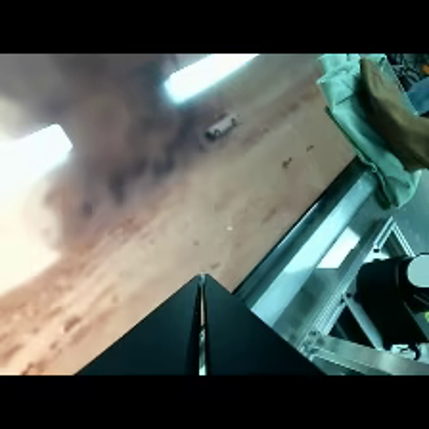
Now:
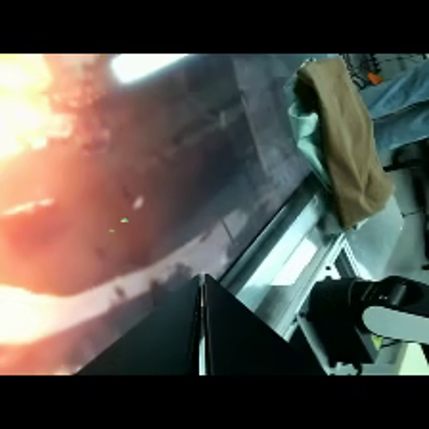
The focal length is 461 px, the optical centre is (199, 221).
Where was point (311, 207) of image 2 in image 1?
[354, 192]
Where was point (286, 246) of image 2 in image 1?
[328, 230]
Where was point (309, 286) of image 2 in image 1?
[356, 268]
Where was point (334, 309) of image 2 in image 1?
[381, 288]
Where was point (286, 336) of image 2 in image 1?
[333, 316]
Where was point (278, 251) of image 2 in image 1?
[320, 236]
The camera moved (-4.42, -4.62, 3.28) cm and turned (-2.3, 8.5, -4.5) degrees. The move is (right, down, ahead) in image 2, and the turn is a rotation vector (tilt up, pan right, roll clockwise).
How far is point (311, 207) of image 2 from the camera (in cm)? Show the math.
Match in image 1: (354, 192)
Lens distortion: small
Without the rotation = (354, 192) rotated by (2.3, -8.5, 4.5) degrees = (284, 184)
Disparity in x = 284 − 311 = -27 px
Pixels from centre = 284 − 199 = 85 px
Depth = (focal length × move right − pixels from centre × move ahead) / disparity = (461 × (-4.42) − 85 × 3.28) / (-27) = (-2037.62 − 278.8) / (-27) = -2316.42 / (-27) = 85.8 cm
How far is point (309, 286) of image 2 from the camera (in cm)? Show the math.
Match in image 1: (356, 268)
Lens distortion: small
Without the rotation = (356, 268) rotated by (2.3, -8.5, 4.5) degrees = (279, 257)
Disparity in x = 279 − 309 = -30 px
Pixels from centre = 279 − 199 = 80 px
Depth = (focal length × move right − pixels from centre × move ahead) / disparity = (461 × (-4.42) − 80 × 3.28) / (-30) = (-2037.62 − 262.4) / (-30) = -2300.02 / (-30) = 76.7 cm
